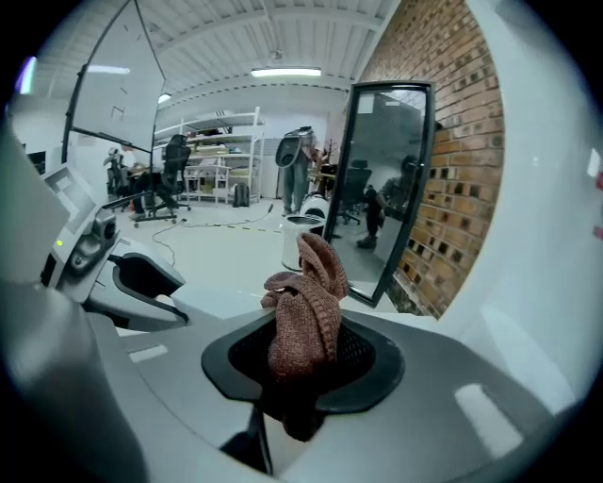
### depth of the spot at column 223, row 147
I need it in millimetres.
Approx. 2425 mm

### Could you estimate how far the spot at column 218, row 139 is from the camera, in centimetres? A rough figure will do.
Approx. 245 cm

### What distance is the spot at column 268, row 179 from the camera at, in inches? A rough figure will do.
Approx. 145 in

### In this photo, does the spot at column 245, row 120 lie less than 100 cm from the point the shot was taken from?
No

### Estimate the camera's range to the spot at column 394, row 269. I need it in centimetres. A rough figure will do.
Approx. 53 cm

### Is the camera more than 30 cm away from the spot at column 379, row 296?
Yes

